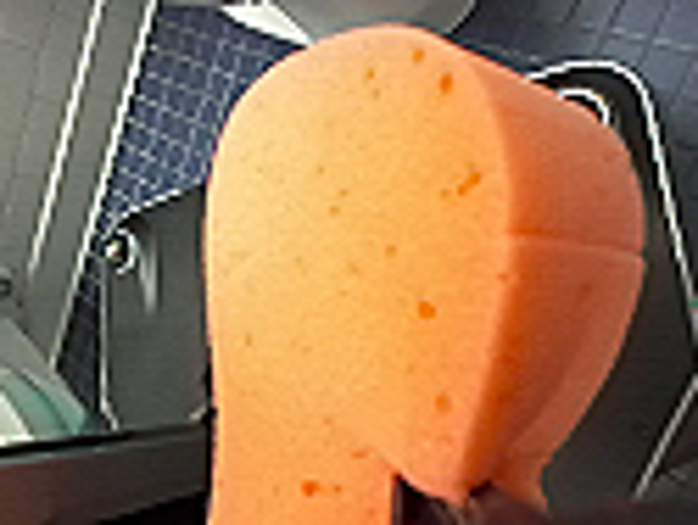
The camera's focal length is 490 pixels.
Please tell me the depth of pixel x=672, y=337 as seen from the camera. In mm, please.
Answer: It's about 343 millimetres away.
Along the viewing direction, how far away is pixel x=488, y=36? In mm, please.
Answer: The camera is 696 millimetres from pixel x=488, y=36.
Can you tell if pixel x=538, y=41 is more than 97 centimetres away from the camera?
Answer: nope
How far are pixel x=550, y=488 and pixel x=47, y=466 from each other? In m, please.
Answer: About 0.340 metres, straight-line.
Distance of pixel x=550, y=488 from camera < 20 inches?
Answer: yep
